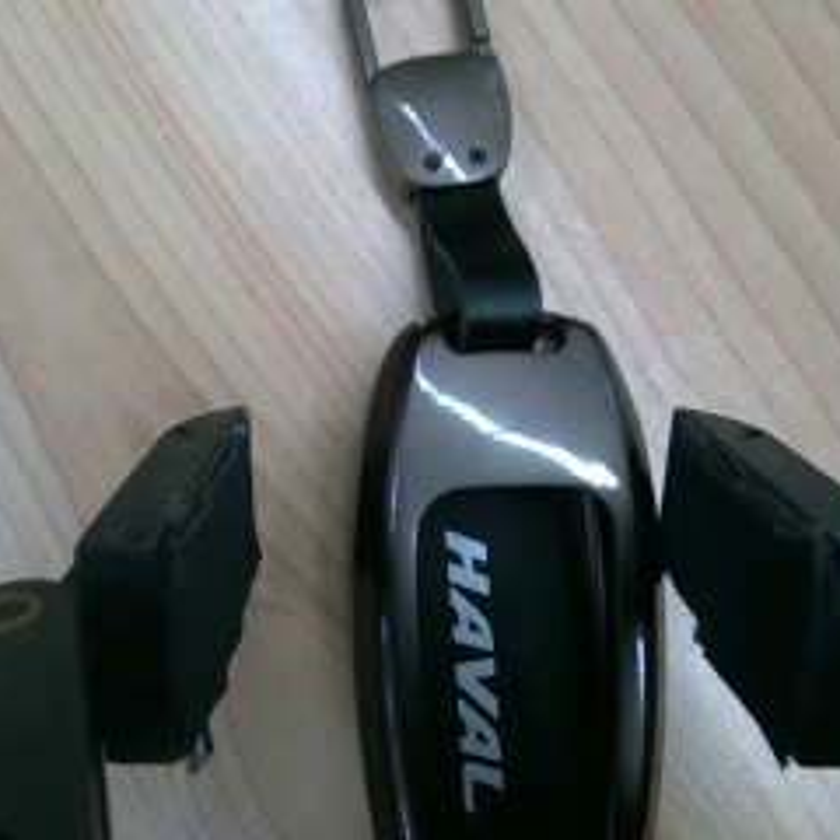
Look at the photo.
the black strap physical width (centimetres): 1.5
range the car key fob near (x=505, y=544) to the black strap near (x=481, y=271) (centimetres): 3.7
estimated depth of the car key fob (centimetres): 10.3
